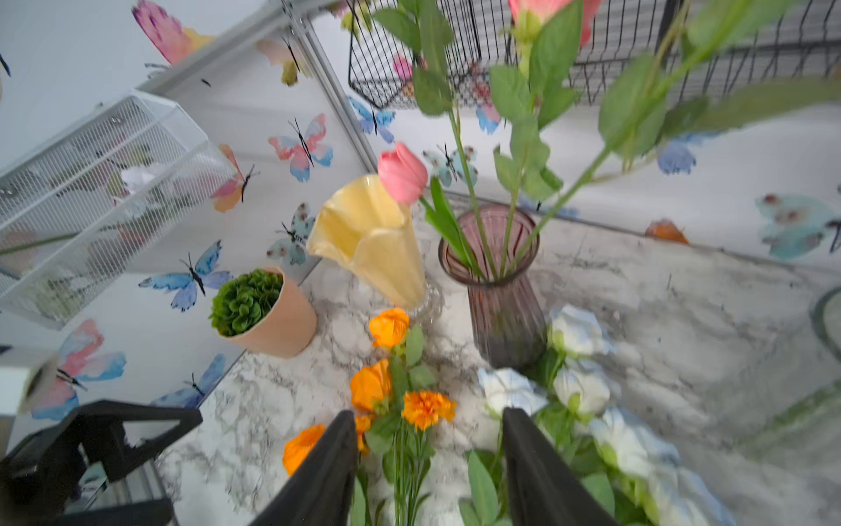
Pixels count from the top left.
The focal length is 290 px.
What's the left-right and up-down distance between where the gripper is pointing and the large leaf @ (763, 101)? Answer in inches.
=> right: 5.8, then up: 3.5
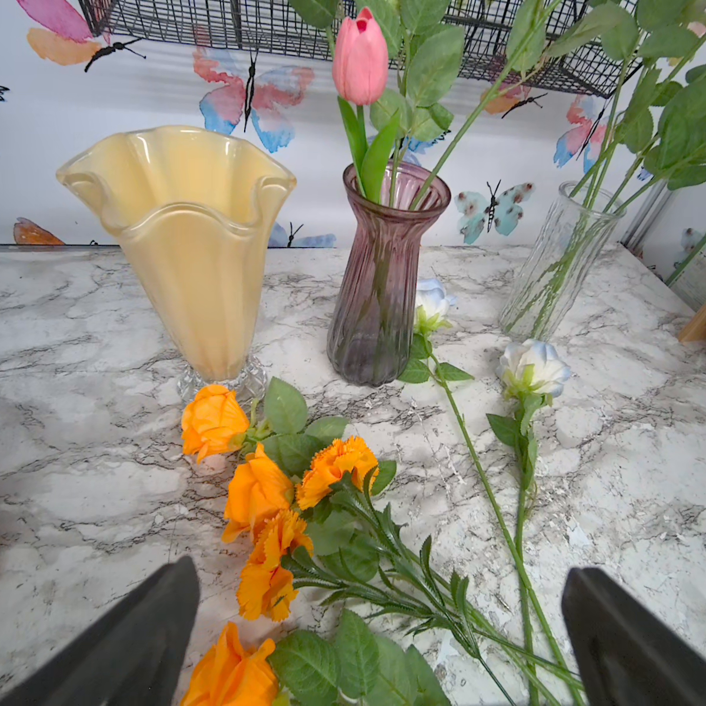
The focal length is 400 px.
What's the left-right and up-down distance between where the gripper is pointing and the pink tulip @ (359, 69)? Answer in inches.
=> left: 0.5, then up: 5.1
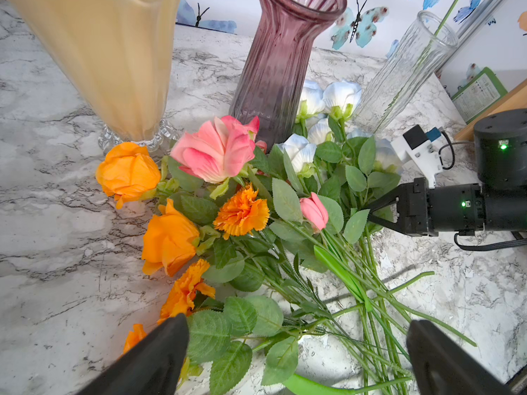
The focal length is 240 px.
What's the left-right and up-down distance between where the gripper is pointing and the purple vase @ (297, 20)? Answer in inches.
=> right: 0.0, then up: 4.9
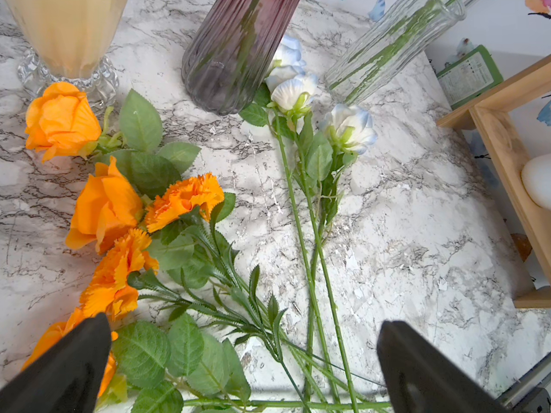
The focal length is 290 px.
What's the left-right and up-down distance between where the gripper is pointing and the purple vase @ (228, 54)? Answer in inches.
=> left: 0.6, then up: 2.0
